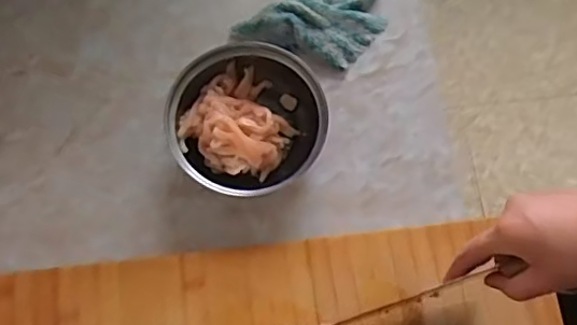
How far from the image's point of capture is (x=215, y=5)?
25.65 inches

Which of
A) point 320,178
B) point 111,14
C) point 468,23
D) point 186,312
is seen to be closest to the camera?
point 186,312

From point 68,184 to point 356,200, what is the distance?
0.898 feet

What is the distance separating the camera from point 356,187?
585mm

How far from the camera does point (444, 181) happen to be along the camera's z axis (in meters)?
0.588

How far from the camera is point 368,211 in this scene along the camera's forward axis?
1.908 feet

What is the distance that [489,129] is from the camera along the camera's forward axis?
4.514 feet

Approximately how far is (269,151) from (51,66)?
0.246 meters

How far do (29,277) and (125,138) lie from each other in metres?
0.155

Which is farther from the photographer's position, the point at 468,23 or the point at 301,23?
the point at 468,23

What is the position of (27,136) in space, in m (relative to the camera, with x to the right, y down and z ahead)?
(-0.253, -0.026, 0.598)

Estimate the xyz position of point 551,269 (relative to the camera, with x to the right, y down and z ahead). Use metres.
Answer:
(0.179, 0.073, 0.420)

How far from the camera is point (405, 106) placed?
0.611 m

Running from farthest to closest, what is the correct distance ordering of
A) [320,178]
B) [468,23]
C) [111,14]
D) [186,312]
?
1. [468,23]
2. [111,14]
3. [320,178]
4. [186,312]

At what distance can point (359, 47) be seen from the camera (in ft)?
2.050

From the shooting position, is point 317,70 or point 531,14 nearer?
point 317,70

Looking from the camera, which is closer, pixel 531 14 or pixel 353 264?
pixel 353 264

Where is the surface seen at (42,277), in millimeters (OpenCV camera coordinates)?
(-215, 100, 541)

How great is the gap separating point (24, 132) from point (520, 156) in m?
1.074

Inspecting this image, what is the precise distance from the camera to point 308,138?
0.588 metres

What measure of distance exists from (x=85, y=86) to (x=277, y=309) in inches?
11.58

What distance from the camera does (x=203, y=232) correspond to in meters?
0.573

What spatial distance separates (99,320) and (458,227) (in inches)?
12.71
